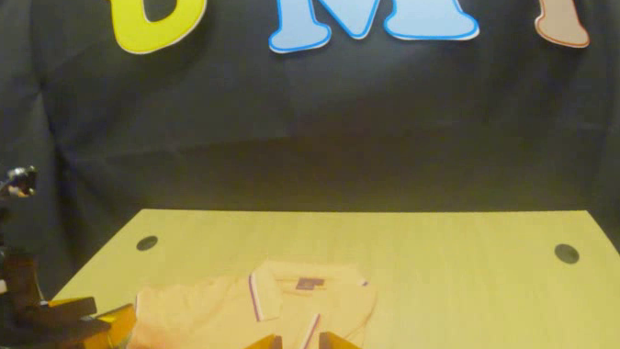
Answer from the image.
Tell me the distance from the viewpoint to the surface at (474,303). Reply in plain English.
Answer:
About 32.4 centimeters.
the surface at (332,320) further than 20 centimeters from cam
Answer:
Yes.
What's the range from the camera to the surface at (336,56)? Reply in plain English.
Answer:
48.2 centimeters from the camera.
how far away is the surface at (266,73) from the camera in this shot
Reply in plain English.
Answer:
Approximately 52.5 centimeters.
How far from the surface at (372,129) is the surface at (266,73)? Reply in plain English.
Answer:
Somewhere around 22.8 centimeters.
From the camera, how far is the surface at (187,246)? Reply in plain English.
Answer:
Approximately 55.7 centimeters.
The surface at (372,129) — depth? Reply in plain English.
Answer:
Its depth is about 53.1 centimeters.
